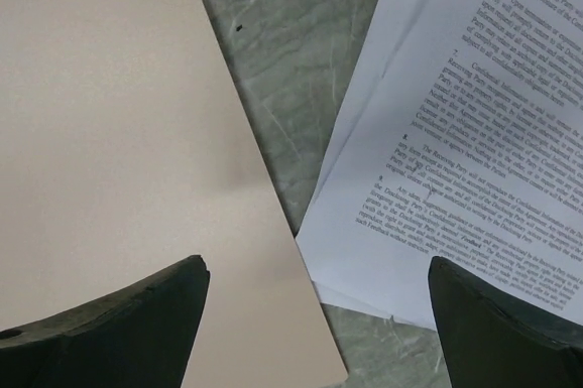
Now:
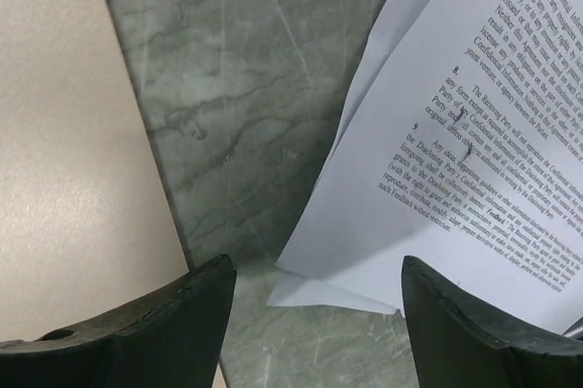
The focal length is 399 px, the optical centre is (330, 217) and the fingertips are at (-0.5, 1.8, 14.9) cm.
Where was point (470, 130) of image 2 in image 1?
[428, 177]
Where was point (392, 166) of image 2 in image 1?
[366, 206]
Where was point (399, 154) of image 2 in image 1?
[371, 198]
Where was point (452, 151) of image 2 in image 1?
[415, 193]
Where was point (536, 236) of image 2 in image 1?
[518, 258]
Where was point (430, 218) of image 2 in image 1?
[407, 243]
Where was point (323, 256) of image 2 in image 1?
[325, 269]
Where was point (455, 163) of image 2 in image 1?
[420, 202]
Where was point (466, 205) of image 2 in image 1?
[439, 233]
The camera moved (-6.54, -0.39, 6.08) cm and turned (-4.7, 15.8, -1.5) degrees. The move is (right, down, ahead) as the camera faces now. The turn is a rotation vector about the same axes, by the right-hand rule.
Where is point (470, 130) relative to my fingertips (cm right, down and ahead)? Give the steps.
In image 1: (428, 177)
Lens distortion: small
With the camera's turn undone = (428, 177) rotated by (4.7, -15.8, 1.5) degrees = (318, 146)
Parallax in x = 318 - 470 = -152 px
Pixels from centre = 318 - 330 = -12 px
Depth = (focal length × move right - pixels from centre × move ahead) / parallax = (399 × (-6.54) - (-12) × 6.08) / (-152) = (-2609.46 - (-72.96)) / (-152) = -2536.5 / (-152) = 16.7 cm
Right of the camera = (x - centre x) × depth / focal length = (470 - 330) × 16.7 / 399 = 5.9 cm
Down from the camera = (y - centre y) × depth / focal length = (130 - 217) × 16.7 / 399 = -3.6 cm
From the fingertips = (right, down, depth) - fingertips = (5.9, -3.6, 16.7) - (-0.5, 1.8, 14.9) = (6.4, -5.4, 1.8) cm
Would closing now pinch that exact spot? no
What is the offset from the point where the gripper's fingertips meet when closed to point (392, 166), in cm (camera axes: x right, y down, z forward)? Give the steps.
In image 1: (366, 206)
Lens distortion: small
With the camera's turn undone = (366, 206) rotated by (4.7, -15.8, 1.5) degrees = (256, 172)
Parallax in x = 256 - 392 = -136 px
Pixels from centre = 256 - 330 = -74 px
Depth = (focal length × move right - pixels from centre × move ahead) / parallax = (399 × (-6.54) - (-74) × 6.08) / (-136) = (-2609.46 - (-449.92)) / (-136) = -2159.54 / (-136) = 15.9 cm
Right of the camera = (x - centre x) × depth / focal length = (392 - 330) × 15.9 / 399 = 2.5 cm
Down from the camera = (y - centre y) × depth / focal length = (166 - 217) × 15.9 / 399 = -2.0 cm
From the fingertips = (right, down, depth) - fingertips = (2.5, -2.0, 15.9) - (-0.5, 1.8, 14.9) = (3.0, -3.8, 1.0) cm
Would closing now pinch that exact spot? no
